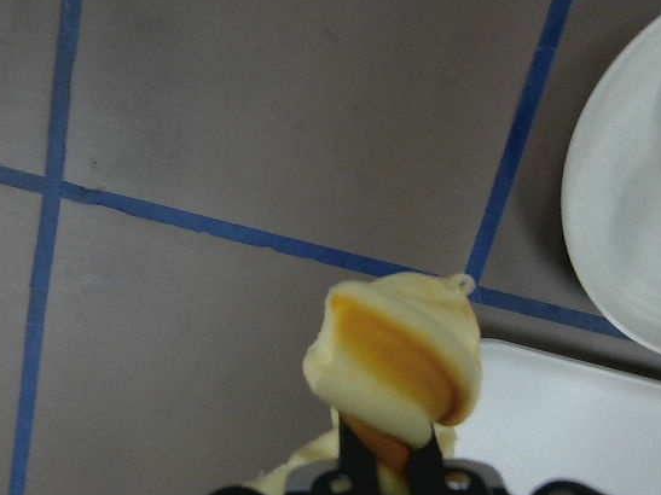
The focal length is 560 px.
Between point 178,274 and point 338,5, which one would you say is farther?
point 178,274

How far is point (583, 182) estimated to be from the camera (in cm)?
28.5

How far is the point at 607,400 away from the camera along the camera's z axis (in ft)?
1.08

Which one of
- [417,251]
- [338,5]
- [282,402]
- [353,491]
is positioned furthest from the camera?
[282,402]

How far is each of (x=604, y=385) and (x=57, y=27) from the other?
35.8cm

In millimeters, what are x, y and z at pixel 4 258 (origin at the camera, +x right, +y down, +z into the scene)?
(-184, 6, 318)

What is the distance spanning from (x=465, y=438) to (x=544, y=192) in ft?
0.51

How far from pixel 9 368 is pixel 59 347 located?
0.04 m

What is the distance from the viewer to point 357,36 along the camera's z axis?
0.916 ft

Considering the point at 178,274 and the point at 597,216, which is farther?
the point at 178,274

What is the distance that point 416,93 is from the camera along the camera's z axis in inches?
11.27

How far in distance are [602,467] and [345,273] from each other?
202 mm

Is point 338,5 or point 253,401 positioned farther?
point 253,401

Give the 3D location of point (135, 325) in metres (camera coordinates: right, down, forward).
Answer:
(-0.113, 0.045, 0.328)

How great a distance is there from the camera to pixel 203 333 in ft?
1.08

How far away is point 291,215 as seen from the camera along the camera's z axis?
306 mm

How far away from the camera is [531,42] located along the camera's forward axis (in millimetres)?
277

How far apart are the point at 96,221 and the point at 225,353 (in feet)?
0.34

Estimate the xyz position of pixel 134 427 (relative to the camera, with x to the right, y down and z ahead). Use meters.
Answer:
(-0.120, 0.111, 0.348)

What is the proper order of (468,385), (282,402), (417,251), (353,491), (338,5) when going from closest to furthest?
(353,491)
(468,385)
(338,5)
(417,251)
(282,402)

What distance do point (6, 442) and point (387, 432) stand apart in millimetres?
315

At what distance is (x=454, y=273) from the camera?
313 millimetres

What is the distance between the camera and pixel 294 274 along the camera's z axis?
316 millimetres
